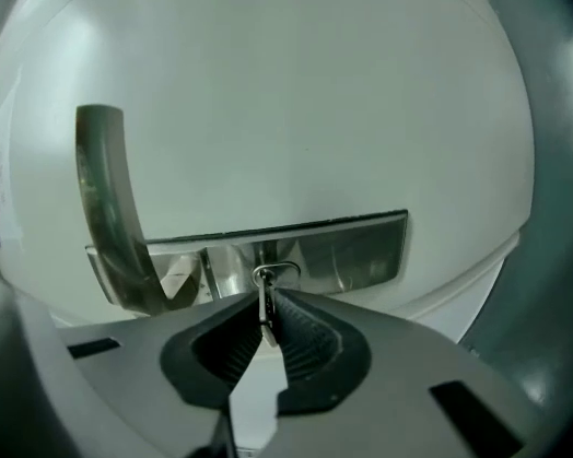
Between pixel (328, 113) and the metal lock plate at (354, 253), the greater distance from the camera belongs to the metal lock plate at (354, 253).
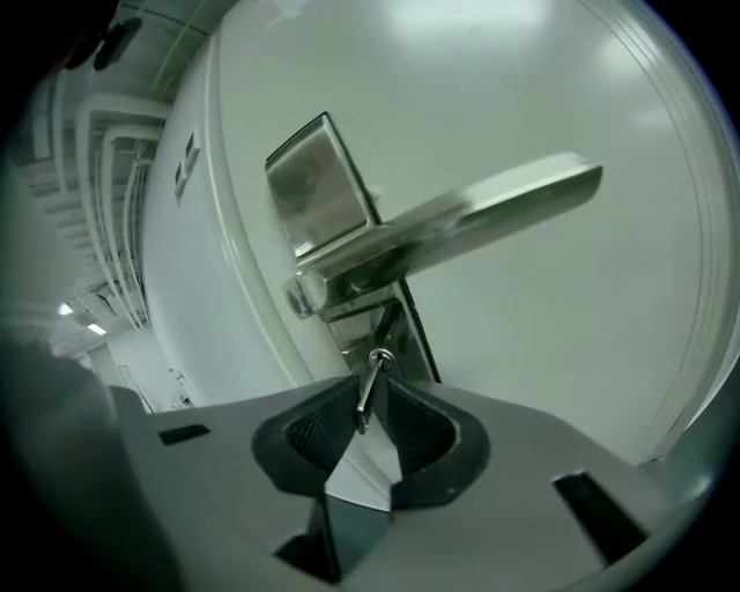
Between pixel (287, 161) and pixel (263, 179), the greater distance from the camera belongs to pixel (263, 179).
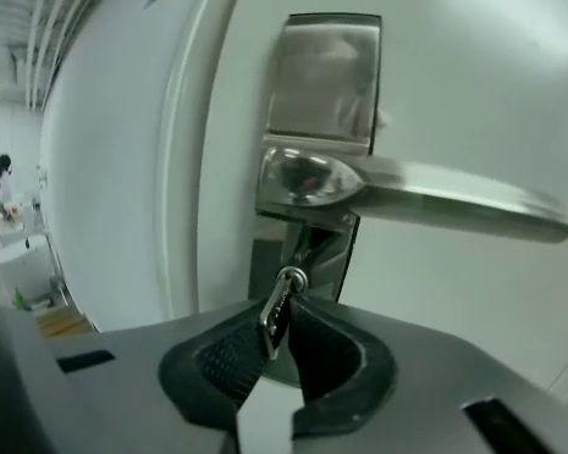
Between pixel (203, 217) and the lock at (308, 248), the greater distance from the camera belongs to pixel (203, 217).
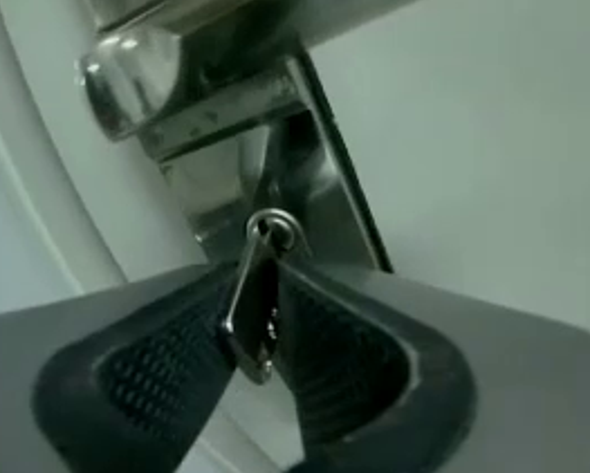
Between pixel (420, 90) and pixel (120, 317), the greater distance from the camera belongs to pixel (420, 90).
